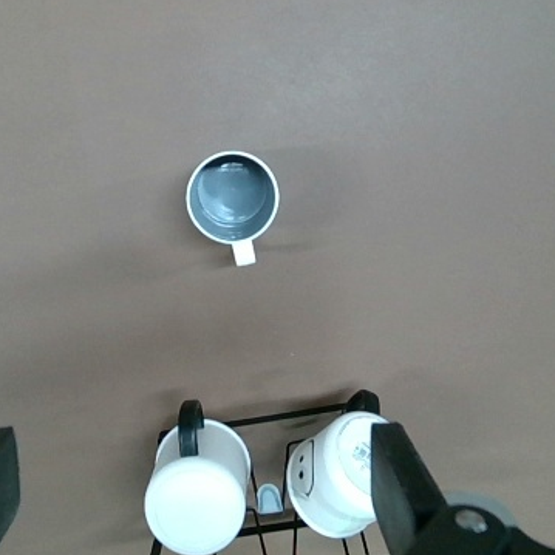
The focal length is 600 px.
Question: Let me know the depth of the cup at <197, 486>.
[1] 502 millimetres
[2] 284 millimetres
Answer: 1

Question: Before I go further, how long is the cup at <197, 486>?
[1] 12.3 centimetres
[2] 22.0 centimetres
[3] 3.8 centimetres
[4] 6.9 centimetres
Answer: 1

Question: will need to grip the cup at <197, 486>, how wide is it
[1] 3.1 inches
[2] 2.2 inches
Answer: 1

